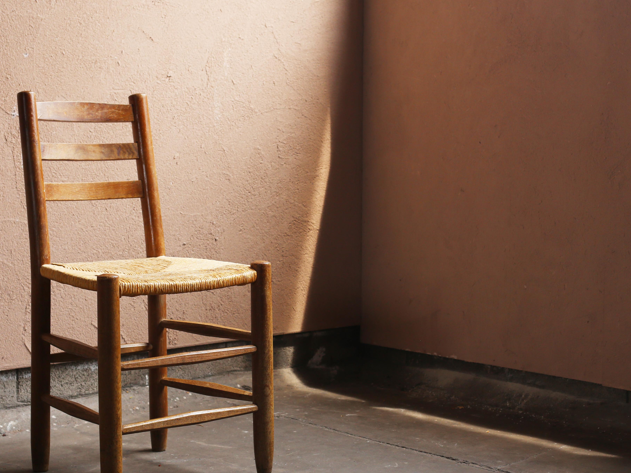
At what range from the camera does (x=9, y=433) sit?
2688mm

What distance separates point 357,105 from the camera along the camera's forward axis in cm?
351

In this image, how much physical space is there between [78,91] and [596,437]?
1.82 m

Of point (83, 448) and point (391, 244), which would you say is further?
point (391, 244)

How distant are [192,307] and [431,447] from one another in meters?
0.97

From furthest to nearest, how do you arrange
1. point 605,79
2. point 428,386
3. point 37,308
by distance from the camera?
point 428,386 → point 605,79 → point 37,308

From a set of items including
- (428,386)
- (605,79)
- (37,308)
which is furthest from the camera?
(428,386)

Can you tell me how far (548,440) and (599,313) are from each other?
44 centimetres

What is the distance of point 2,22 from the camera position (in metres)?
2.67

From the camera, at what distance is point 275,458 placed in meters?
2.47

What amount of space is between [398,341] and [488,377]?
42 cm

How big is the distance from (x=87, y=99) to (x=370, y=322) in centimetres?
134

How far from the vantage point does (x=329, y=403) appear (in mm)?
3080

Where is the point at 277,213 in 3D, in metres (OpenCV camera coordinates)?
(-0.13, -0.08, 3.31)

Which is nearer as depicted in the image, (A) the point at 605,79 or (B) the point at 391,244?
(A) the point at 605,79

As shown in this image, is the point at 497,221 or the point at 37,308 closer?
the point at 37,308

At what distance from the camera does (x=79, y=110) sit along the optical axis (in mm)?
2425

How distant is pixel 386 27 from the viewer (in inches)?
134

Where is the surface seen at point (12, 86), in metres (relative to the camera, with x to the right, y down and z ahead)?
(-0.86, -0.43, 2.71)

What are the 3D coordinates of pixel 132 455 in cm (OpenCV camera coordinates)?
(-48, 58, 251)

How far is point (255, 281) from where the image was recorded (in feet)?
7.43

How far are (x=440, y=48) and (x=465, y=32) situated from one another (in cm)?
12

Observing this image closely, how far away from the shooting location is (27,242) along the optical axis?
9.13 ft
